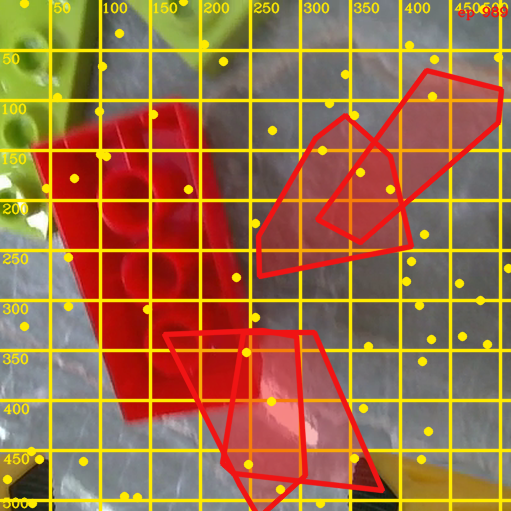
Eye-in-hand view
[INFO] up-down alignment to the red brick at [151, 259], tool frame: Up by 34 mm.
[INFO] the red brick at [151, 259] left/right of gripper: Left.
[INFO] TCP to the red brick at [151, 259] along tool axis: 26 mm.
